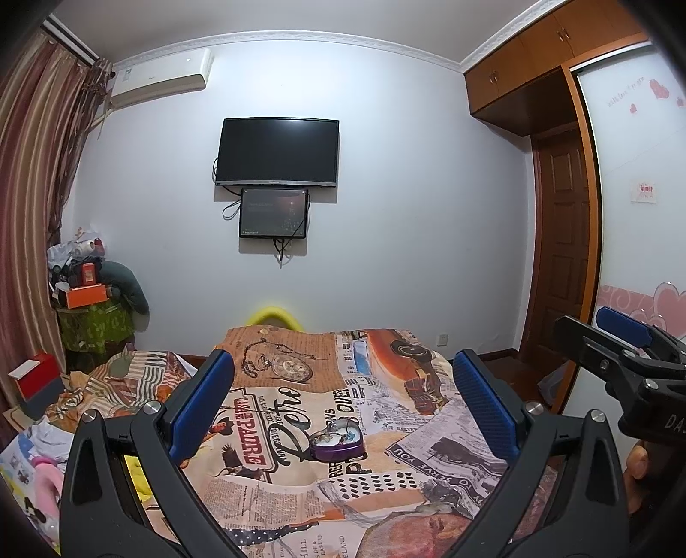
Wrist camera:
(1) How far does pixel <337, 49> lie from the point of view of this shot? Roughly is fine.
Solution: 1.41m
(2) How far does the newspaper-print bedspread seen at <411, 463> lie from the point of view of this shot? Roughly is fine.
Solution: 0.35m
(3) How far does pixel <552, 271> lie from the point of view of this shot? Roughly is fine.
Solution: 1.63m
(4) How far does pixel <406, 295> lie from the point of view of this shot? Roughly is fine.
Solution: 1.76m
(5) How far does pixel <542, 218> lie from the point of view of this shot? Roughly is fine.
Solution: 1.71m
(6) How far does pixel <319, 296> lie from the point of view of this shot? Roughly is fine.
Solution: 1.64m
